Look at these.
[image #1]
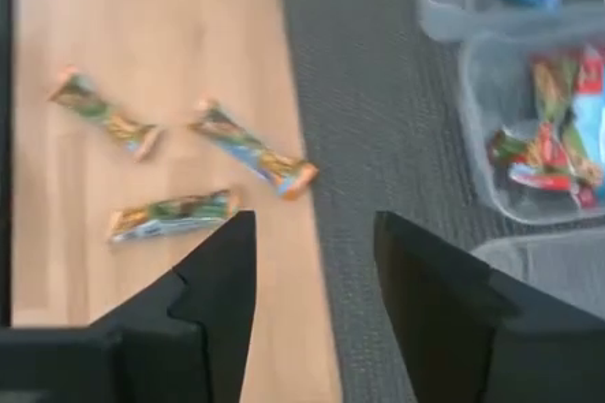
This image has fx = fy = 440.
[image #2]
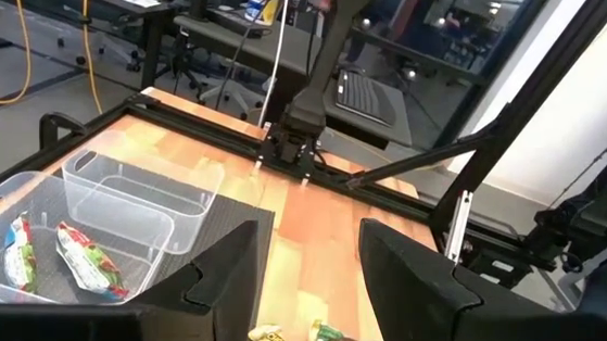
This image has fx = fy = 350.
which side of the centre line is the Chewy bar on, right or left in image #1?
Left
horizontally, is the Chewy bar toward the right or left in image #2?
Left
